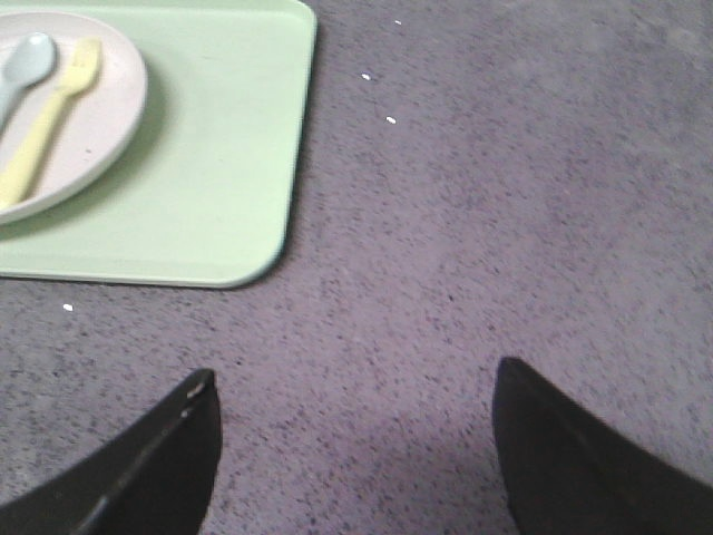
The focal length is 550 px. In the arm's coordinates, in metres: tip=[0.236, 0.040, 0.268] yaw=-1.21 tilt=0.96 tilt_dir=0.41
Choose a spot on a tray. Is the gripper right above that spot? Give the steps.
Tray: at (189, 211)
Spot straight below the gripper: (392, 526)
Error right in the picture ≈ -0.118 m
Error up in the picture ≈ 0.178 m
Picture right, in the arm's axes = (cos(yaw), sin(yaw)) = (cos(-1.21), sin(-1.21)) = (0.353, -0.936)
Picture up, in the arm's axes = (-sin(yaw), cos(yaw)) = (0.936, 0.353)
Move = error right * picture right + error up * picture up = -0.118 * (0.353, -0.936) + 0.178 * (0.936, 0.353) = (0.125, 0.173) m
Target = tip + move = (0.236, 0.040) + (0.125, 0.173) = (0.361, 0.213) m
Length of the move = sqrt(0.125^2 + 0.173^2) = 0.213 m
Lined up (within 0.02 m)? 0.213 >= 0.02, so no
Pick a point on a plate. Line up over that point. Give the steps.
Plate: at (100, 123)
Spot straight below the gripper: (392, 526)
Error right in the picture ≈ -0.190 m
Error up in the picture ≈ 0.255 m
Picture right, in the arm's axes = (cos(yaw), sin(yaw)) = (cos(-1.21), sin(-1.21)) = (0.353, -0.936)
Picture up, in the arm's axes = (-sin(yaw), cos(yaw)) = (0.936, 0.353)
Move = error right * picture right + error up * picture up = -0.190 * (0.353, -0.936) + 0.255 * (0.936, 0.353) = (0.172, 0.268) m
Target = tip + move = (0.236, 0.040) + (0.172, 0.268) = (0.408, 0.308) m
Length of the move = sqrt(0.172^2 + 0.268^2) = 0.318 m
Already lined up (within 0.02 m)? 0.318 >= 0.02, so no
